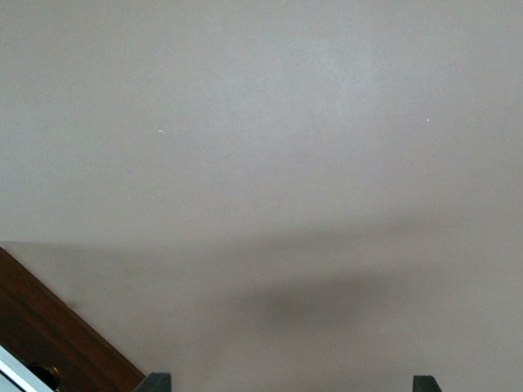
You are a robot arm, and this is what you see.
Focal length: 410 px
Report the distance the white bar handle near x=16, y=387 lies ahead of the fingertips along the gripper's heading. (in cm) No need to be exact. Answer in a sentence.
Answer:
Depth-wise, along the approach, the white bar handle near x=16, y=387 lies in front of the fingers by 22 cm.
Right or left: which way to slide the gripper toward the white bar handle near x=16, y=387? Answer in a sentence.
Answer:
In the photo, the white bar handle near x=16, y=387 is found to the left of the gripper.
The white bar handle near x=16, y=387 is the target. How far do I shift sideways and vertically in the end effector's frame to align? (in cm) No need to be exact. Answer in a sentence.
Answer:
In the gripper's own frame, pointing the fingers straight at the white bar handle near x=16, y=387 calls for a shift of 29 cm to the left and 14 cm down.
